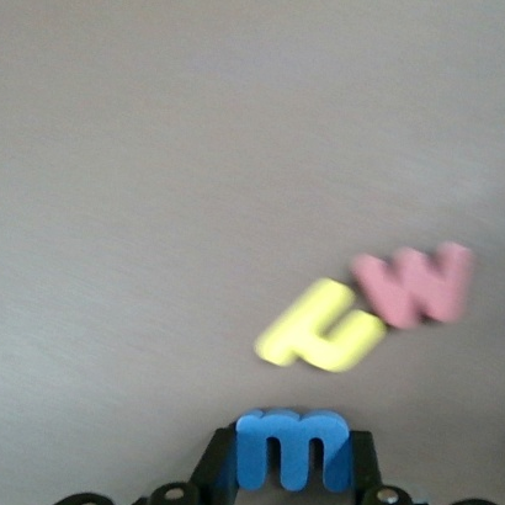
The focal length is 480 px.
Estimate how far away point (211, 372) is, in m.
0.159
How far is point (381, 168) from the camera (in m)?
0.162
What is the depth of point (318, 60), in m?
0.163
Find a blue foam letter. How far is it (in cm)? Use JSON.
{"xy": [285, 426], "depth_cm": 14.6}
